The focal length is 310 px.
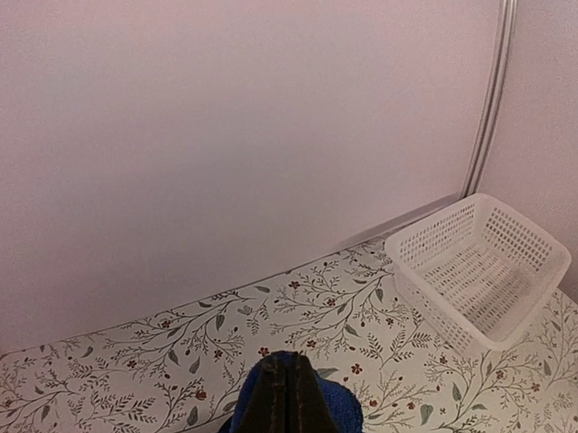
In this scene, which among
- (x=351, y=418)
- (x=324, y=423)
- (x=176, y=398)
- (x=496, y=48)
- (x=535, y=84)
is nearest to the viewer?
(x=324, y=423)

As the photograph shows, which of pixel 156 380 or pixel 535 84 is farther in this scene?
pixel 535 84

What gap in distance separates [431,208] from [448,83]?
310 mm

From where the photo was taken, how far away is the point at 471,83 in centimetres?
54.8

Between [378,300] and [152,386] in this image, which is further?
[378,300]

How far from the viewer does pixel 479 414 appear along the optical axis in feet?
1.080

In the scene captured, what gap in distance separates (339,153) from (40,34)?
0.455m

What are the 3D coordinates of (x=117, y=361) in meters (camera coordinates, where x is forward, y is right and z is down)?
(0.409, -0.274, 0.235)

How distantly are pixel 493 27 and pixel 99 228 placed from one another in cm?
83.8

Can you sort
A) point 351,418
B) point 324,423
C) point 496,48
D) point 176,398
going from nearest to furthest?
point 324,423
point 351,418
point 176,398
point 496,48

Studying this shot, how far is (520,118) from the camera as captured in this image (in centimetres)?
54.6

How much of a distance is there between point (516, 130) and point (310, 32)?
1.771ft

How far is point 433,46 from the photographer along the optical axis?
0.454 m

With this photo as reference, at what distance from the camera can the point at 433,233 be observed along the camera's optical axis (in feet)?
1.802

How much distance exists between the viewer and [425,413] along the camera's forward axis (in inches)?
13.62

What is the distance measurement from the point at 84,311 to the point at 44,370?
0.142 m

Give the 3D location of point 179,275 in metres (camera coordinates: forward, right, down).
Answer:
(0.476, -0.177, 0.096)

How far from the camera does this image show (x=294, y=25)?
34.7 cm

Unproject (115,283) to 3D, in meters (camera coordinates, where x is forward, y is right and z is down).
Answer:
(0.427, -0.271, 0.106)

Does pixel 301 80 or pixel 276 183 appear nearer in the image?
pixel 301 80

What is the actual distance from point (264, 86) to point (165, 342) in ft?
1.367

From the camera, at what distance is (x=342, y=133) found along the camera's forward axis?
0.474m

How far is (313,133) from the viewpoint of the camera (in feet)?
1.479
